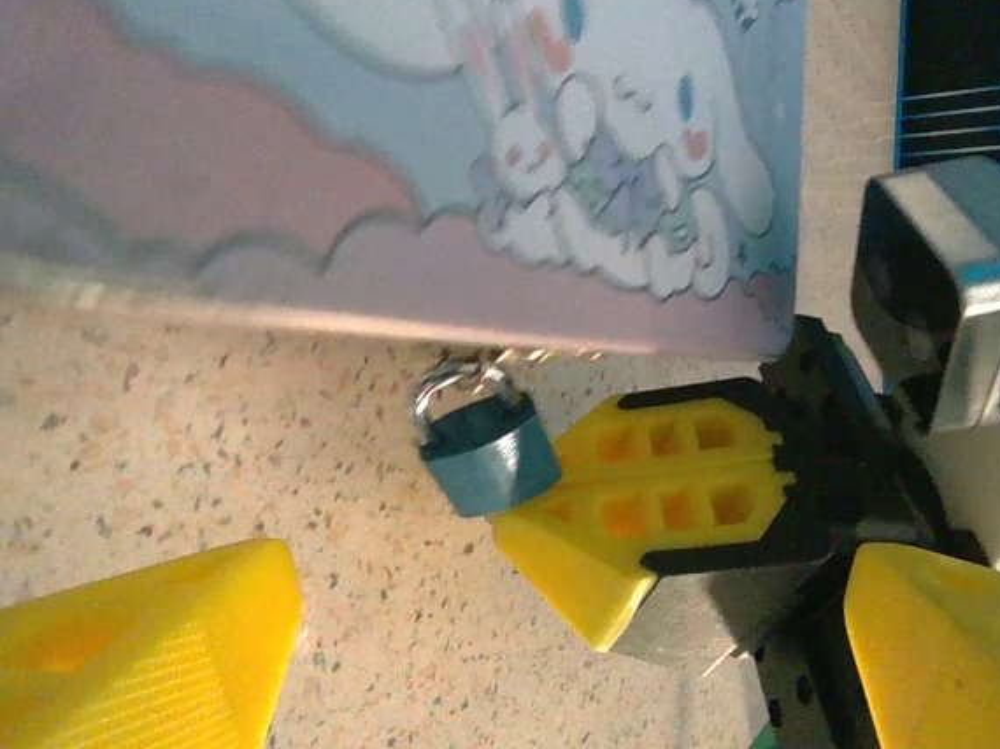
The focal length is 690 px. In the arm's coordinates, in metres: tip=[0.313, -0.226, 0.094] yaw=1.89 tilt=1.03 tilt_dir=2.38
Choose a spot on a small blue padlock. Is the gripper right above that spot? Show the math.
Small blue padlock: pixel (492, 455)
Going straight down, the gripper lands at: (242, 479)
Gap right in the picture ≈ 0.024 m
Gap up in the picture ≈ 0.007 m
Picture right, in the arm's axes = (cos(yaw), sin(yaw)) = (cos(1.89), sin(1.89)) = (-0.314, 0.949)
Picture up, in the arm's axes = (-sin(yaw), cos(yaw)) = (-0.949, -0.314)
Move = gap right × picture right + gap up × picture up = 0.024 × (-0.314, 0.949) + 0.007 × (-0.949, -0.314) = (-0.014, 0.021) m
New position = tip + move = (0.313, -0.226) + (-0.014, 0.021) = (0.299, -0.205) m
Length of the move = √((-0.014)² + 0.021²) = 0.025 m
Lined up (within 0.02 m)? 0.025 ≥ 0.02, so no
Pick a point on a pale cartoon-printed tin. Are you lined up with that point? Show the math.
Pale cartoon-printed tin: pixel (404, 118)
Going straight down, the gripper lands at: (242, 479)
Gap right in the picture ≈ -0.021 m (measured parallel to the ground, though from here the point appears right of the landing spot)
Gap up in the picture ≈ 0.058 m
Picture right, in the arm's axes = (cos(yaw), sin(yaw)) = (cos(1.89), sin(1.89)) = (-0.314, 0.949)
Picture up, in the arm's axes = (-sin(yaw), cos(yaw)) = (-0.949, -0.314)
Move = gap right × picture right + gap up × picture up = -0.021 × (-0.314, 0.949) + 0.058 × (-0.949, -0.314) = (-0.048, -0.038) m
New position = tip + move = (0.313, -0.226) + (-0.048, -0.038) = (0.265, -0.264) m
Length of the move = √((-0.048)² + (-0.038)²) = 0.061 m
Lined up (within 0.02 m)? 0.061 ≥ 0.02, so no
